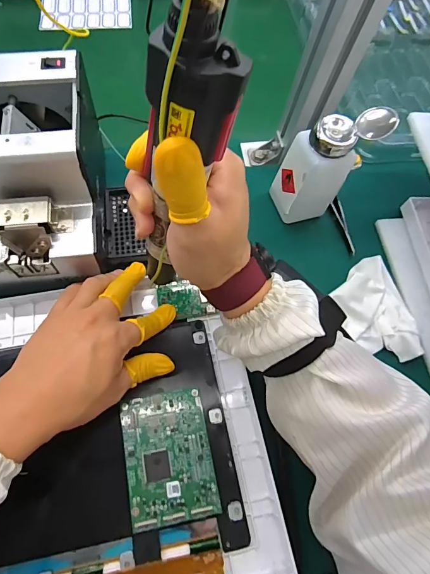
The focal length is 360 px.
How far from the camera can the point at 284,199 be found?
15.64 inches

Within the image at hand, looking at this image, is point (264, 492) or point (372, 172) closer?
point (264, 492)

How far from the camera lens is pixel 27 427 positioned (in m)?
0.23

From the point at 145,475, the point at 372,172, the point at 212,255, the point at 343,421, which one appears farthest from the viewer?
the point at 372,172

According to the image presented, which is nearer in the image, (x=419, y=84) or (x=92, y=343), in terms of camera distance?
(x=92, y=343)

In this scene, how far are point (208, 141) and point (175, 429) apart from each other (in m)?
0.24

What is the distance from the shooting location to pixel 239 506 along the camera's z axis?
307 mm

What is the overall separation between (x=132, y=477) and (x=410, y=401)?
215mm

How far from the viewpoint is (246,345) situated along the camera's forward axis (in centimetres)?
24.6

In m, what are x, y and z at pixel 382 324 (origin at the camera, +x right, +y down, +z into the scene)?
(0.168, 0.036, 0.386)

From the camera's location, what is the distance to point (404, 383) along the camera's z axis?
0.28 m

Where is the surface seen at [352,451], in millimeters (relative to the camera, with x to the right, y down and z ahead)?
(86, 104, 250)

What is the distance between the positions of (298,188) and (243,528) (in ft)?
0.99

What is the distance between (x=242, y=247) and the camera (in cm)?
23.2

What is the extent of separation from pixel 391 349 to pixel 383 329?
0.02 meters

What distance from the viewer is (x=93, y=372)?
0.859 feet

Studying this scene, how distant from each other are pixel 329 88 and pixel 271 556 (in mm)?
417

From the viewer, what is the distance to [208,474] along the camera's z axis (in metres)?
0.31

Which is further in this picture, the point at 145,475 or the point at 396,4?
the point at 396,4

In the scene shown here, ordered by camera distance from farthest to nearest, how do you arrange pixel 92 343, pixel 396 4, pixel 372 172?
pixel 396 4
pixel 372 172
pixel 92 343

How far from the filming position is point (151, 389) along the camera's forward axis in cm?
32.6

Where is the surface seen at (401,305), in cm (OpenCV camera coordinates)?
(19.2, 1.6, 39.6)

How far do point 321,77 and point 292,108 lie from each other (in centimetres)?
5.5
